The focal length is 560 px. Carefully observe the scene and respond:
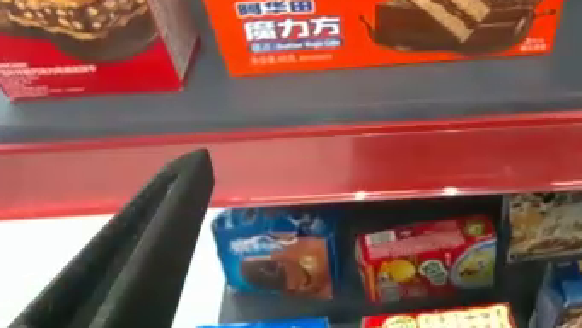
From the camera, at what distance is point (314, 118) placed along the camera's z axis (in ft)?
0.847

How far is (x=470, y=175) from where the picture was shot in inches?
10.06

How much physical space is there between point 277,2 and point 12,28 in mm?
114

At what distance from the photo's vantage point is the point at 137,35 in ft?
0.861

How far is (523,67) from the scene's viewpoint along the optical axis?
257 millimetres

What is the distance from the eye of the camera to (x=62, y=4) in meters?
0.254

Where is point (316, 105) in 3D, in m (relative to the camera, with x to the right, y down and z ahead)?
(0.013, -0.027, 0.260)

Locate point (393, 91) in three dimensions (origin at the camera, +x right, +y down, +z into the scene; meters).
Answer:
(0.048, -0.034, 0.258)

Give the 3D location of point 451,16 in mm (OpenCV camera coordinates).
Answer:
(73, -67, 249)

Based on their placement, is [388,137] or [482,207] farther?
[482,207]

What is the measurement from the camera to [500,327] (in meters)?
0.474

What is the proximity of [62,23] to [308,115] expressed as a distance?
0.111 meters

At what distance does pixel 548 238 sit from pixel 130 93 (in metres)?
0.476

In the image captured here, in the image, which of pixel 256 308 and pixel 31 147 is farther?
pixel 256 308

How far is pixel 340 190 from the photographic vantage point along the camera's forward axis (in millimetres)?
266

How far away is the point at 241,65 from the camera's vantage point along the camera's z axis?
0.278 meters

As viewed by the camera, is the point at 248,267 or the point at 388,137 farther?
the point at 248,267

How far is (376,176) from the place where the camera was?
261mm

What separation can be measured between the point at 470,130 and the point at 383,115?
0.131 ft

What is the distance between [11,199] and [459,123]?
8.43 inches

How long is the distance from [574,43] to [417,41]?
0.267ft
